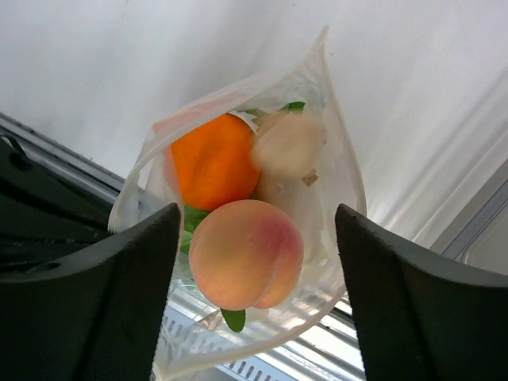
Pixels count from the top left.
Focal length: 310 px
The width of the reddish-orange fruit located at column 247, row 254 is 7.7 centimeters.
The camera sees the reddish-orange fruit located at column 247, row 254 at a depth of 19.2 centimeters.
